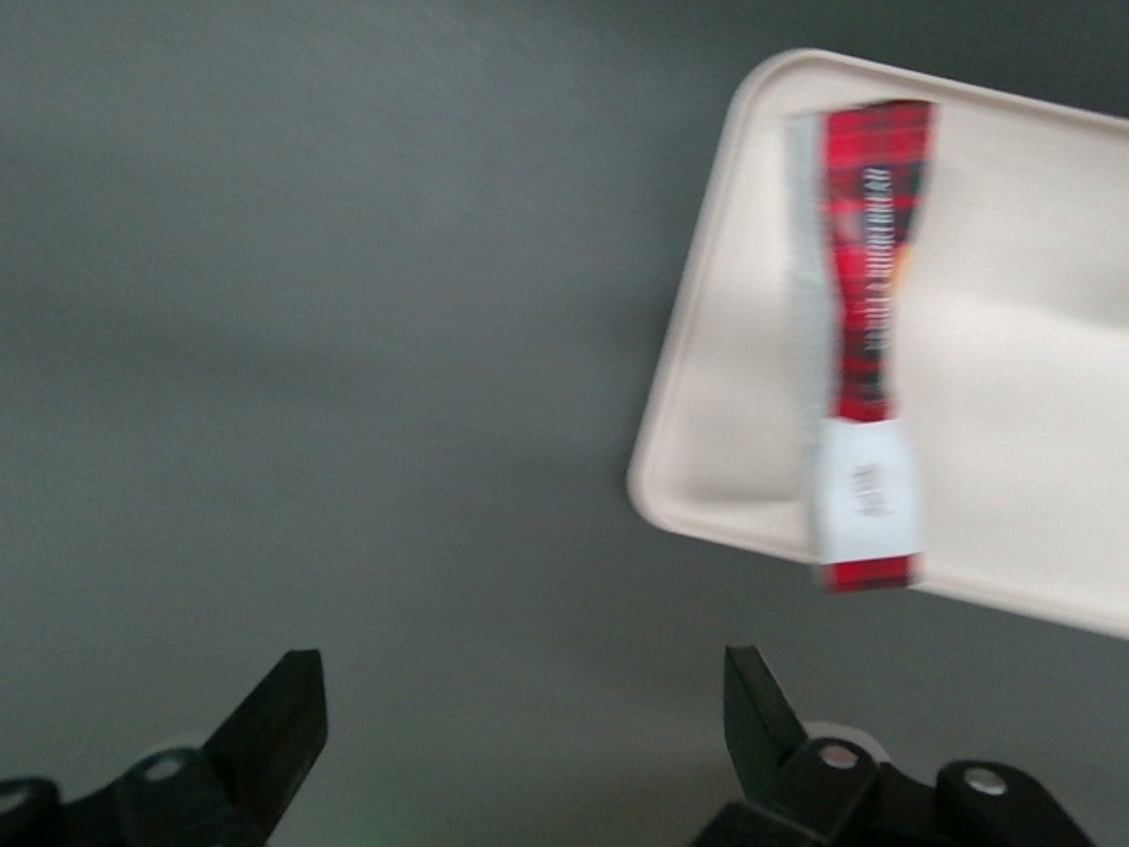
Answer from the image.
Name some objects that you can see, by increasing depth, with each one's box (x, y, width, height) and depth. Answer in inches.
red plaid snack package: [789, 101, 144, 490]; 12.3 in
white plastic tray: [630, 51, 499, 586]; 14.6 in

